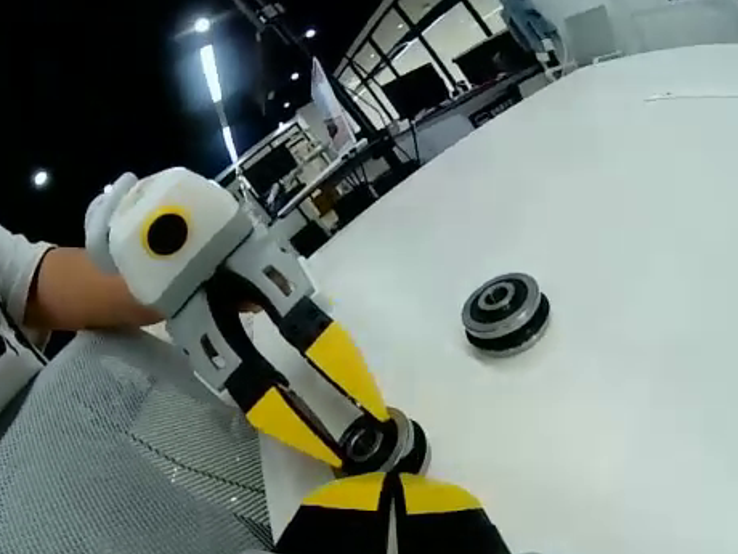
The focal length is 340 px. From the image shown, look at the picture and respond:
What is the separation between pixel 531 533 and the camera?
73 millimetres

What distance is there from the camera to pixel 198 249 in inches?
5.24

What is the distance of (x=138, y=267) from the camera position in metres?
0.119

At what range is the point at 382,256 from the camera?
378 mm

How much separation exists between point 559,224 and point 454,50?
12.665ft

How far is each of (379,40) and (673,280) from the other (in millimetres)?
4771

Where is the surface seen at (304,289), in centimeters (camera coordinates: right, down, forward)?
(-3.1, 0.6, 16.0)

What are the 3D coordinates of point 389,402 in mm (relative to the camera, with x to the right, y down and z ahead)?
(11, 67, 174)

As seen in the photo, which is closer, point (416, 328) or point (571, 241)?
point (571, 241)

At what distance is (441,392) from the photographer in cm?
15.5

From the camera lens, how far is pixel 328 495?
0.254ft

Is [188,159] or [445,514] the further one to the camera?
[188,159]

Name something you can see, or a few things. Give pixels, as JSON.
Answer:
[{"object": "rubber ring", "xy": [408, 452]}]

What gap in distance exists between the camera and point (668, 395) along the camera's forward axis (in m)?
0.076

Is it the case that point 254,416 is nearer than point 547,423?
No

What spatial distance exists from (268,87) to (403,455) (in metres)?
0.970

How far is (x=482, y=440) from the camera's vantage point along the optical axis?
0.385 feet

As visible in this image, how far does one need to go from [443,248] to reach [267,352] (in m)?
0.230
